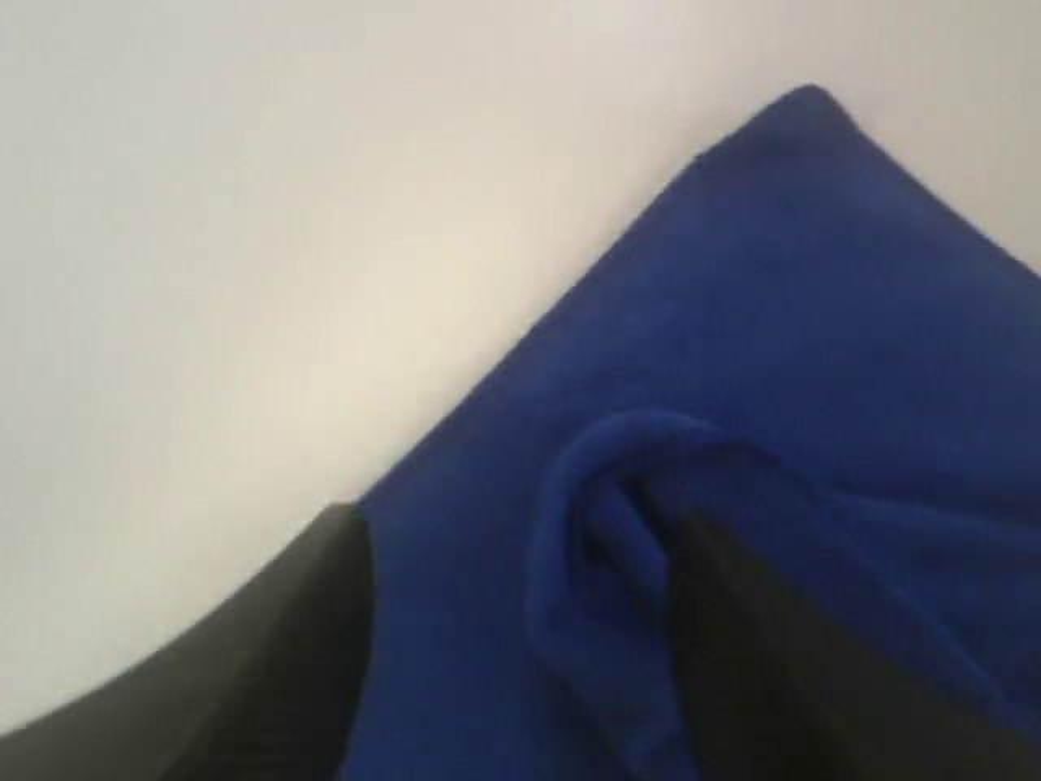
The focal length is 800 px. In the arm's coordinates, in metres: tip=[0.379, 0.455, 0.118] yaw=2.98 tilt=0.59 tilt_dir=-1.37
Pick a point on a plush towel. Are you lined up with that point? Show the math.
Plush towel: pixel (797, 358)
Going straight down, the gripper lands at: (587, 548)
Offset right in the picture ≈ 0.053 m
Offset up in the picture ≈ 0.049 m
Picture right, in the arm's axes = (cos(yaw), sin(yaw)) = (cos(2.98), sin(2.98)) = (-0.987, 0.161)
Picture up, in the arm's axes = (-sin(yaw), cos(yaw)) = (-0.161, -0.987)
Move = offset right * picture right + offset up * picture up = 0.053 * (-0.987, 0.161) + 0.049 * (-0.161, -0.987) = (-0.060, -0.040) m
New position = tip + move = (0.379, 0.455) + (-0.060, -0.040) = (0.319, 0.415) m
Distance to move = sqrt((-0.060)^2 + (-0.040)^2) = 0.072 m
Lined up (within 0.02 m)? 0.072 >= 0.02, so no
